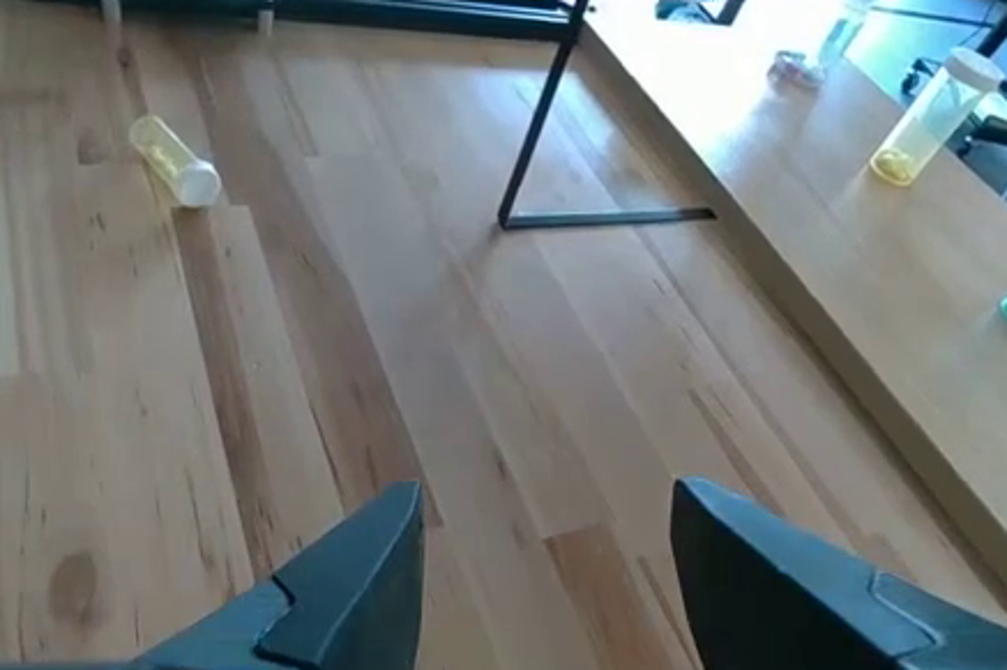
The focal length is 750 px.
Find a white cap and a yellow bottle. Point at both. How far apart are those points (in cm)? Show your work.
White cap: at (973, 70), depth ~ 34.3 cm
Yellow bottle: at (190, 176), depth ~ 42.4 cm
Gap in the image plane ~ 39.7 cm
Depth gap = 42.4 - 34.3 = 8.1 cm
Distance = sqrt(gap in the image plane**2 + depth gap**2) = sqrt(39.7**2 + 8.1**2) = 40.5 cm
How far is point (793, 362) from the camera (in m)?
0.511
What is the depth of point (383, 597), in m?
0.077
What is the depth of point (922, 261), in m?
0.340
